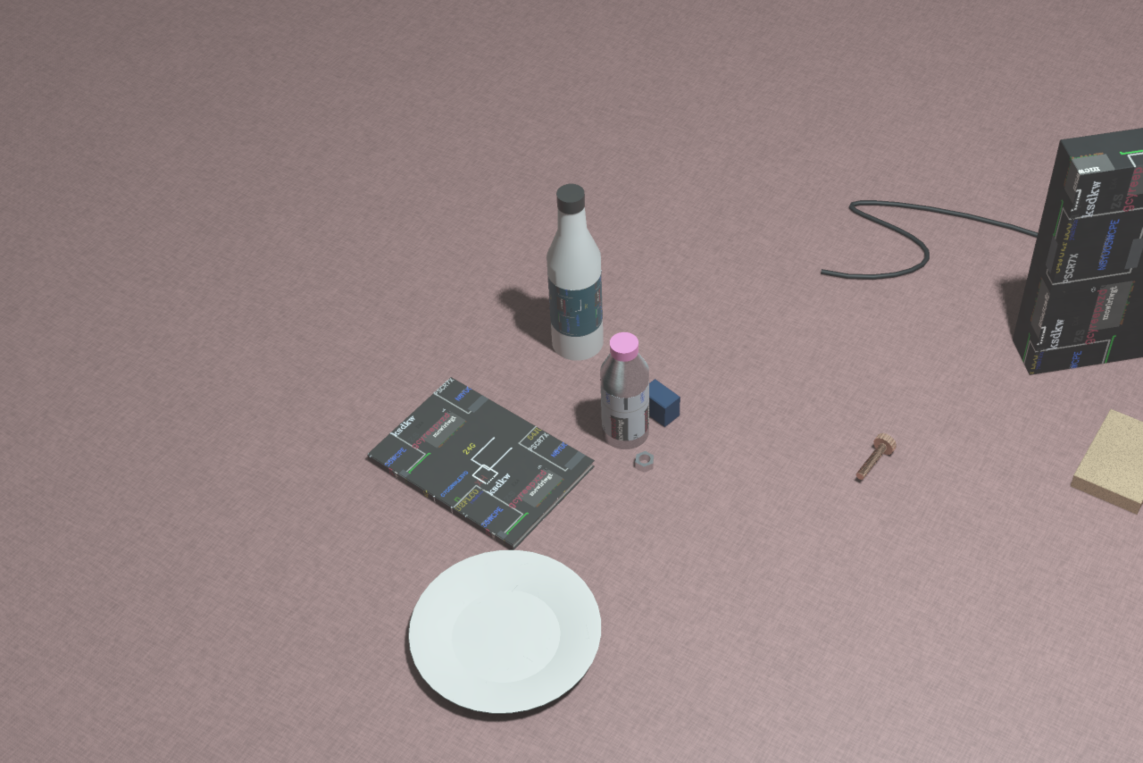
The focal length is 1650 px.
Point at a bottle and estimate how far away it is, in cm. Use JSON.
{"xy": [574, 280], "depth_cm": 181.3}
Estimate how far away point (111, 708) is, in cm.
162.3
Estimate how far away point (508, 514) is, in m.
1.751
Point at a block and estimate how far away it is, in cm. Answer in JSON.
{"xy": [663, 403], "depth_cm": 181.6}
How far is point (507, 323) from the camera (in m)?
1.953
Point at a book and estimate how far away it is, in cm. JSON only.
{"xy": [481, 462], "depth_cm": 180.0}
